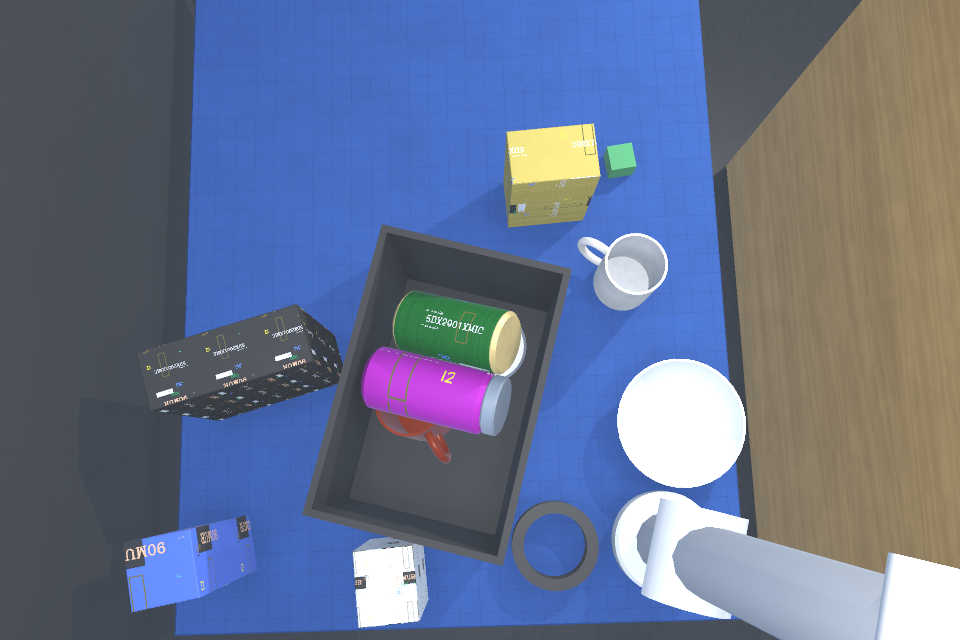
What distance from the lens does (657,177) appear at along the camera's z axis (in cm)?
106.7

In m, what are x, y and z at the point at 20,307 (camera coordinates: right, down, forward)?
(-0.416, -0.011, 0.732)

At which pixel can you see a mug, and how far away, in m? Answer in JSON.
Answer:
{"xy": [627, 269], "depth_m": 1.043}

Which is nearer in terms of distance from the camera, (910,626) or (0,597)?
(910,626)

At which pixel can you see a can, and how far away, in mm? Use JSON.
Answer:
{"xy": [457, 331], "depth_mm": 807}

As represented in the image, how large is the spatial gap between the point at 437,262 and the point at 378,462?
0.271 m

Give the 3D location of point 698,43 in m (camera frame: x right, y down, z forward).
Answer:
(0.297, -0.375, 1.099)

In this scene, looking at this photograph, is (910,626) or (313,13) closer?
(910,626)

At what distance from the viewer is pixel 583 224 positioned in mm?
1058

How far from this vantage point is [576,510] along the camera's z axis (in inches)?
38.31

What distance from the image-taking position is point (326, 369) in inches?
35.04

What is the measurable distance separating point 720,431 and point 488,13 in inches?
25.04

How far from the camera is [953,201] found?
1.028 meters

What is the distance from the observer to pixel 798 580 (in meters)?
0.573

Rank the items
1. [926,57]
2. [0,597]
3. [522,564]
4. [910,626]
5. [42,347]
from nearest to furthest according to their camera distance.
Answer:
[910,626], [0,597], [42,347], [522,564], [926,57]

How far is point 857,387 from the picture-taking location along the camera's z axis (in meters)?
1.308

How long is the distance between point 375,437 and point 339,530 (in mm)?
121

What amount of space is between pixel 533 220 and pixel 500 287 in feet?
0.414

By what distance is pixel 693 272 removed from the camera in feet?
3.430
